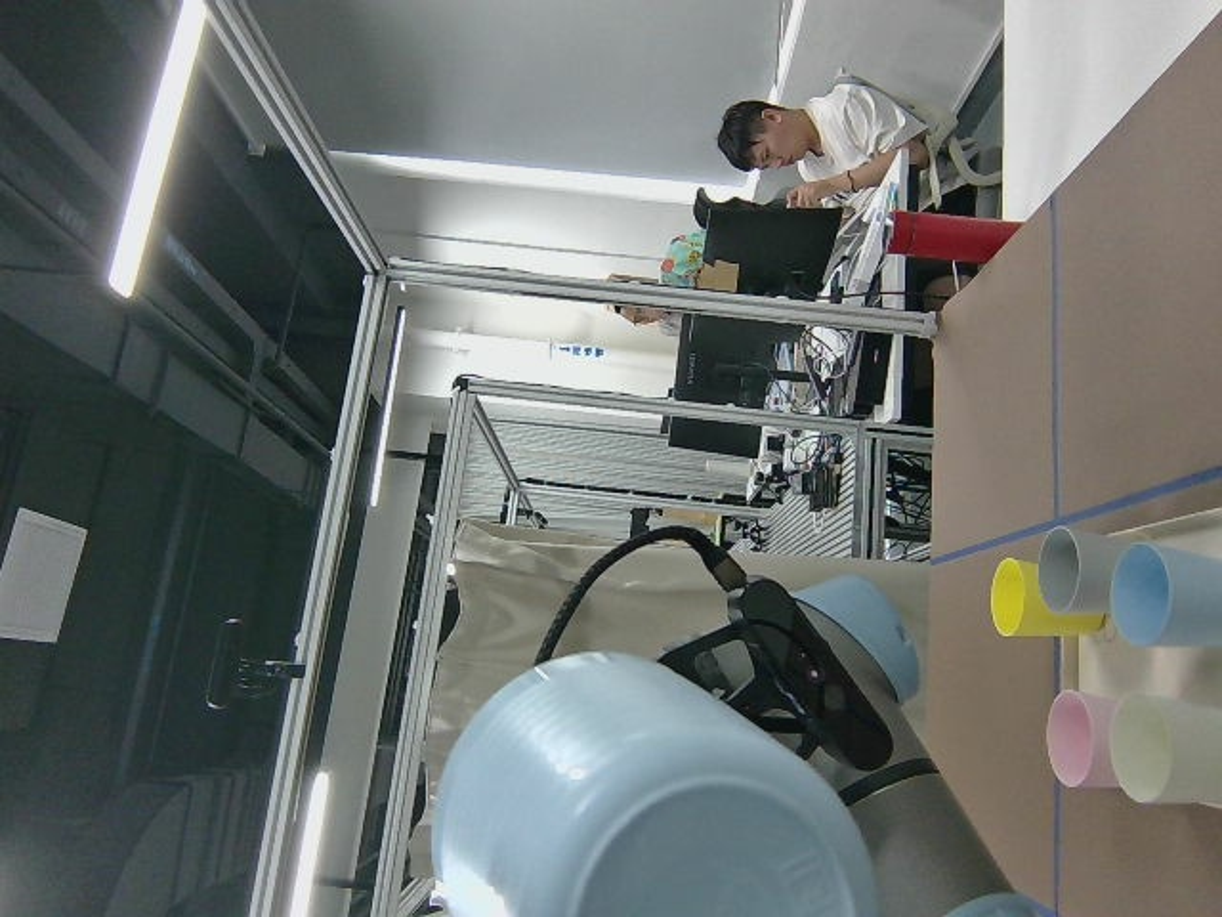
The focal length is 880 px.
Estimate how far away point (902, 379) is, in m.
2.030
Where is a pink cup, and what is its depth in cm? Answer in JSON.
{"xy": [1079, 717], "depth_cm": 72.9}
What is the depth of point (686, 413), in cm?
206.1
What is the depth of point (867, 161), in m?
2.543
